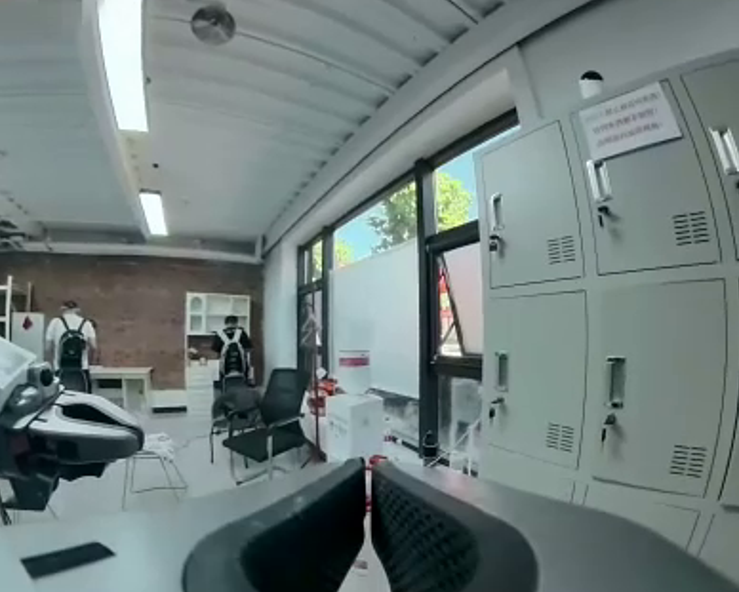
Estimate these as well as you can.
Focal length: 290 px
Checking: how far is point (130, 309) from my camera right now (metres)?
3.77 m.
Is distance camera to point (572, 136) smaller than 0.35 m? Return a boolean.
False
What depth would a depth sensor at the camera report for point (237, 296) (metres)?
4.52 m.
What's the distance from my viewpoint to point (545, 174) (metres)?
0.69 m.
how far is point (545, 174) from point (399, 229) in real life
(Unit: metres)
1.95 m.
